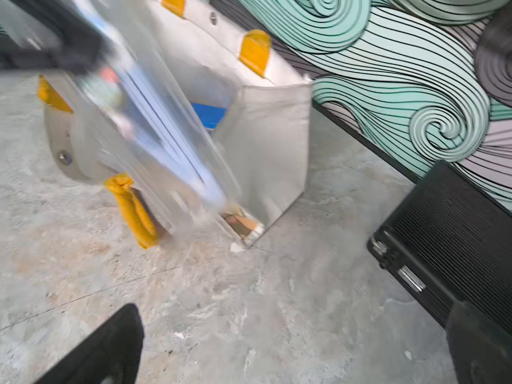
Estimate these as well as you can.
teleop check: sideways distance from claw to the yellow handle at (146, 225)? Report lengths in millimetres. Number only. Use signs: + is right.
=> -160
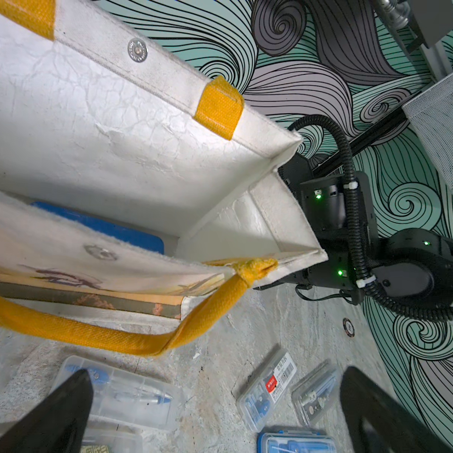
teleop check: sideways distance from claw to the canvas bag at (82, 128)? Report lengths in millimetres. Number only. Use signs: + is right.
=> -103
